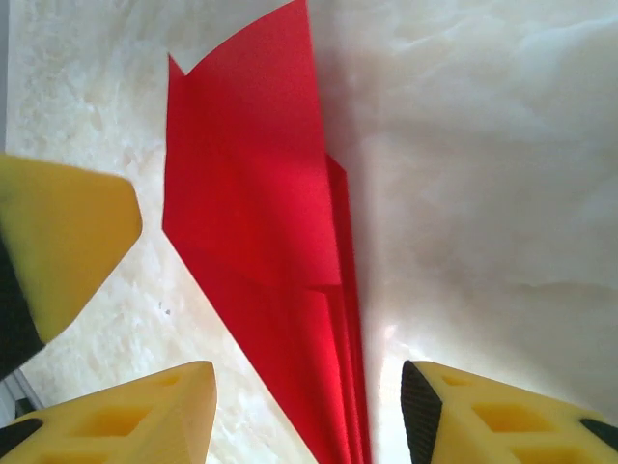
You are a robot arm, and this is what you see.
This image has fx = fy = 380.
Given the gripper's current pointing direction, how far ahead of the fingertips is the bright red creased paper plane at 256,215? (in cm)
~7.2 cm
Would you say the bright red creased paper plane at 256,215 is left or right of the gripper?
left
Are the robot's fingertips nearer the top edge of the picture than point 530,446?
yes
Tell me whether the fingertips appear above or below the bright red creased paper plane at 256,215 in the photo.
below
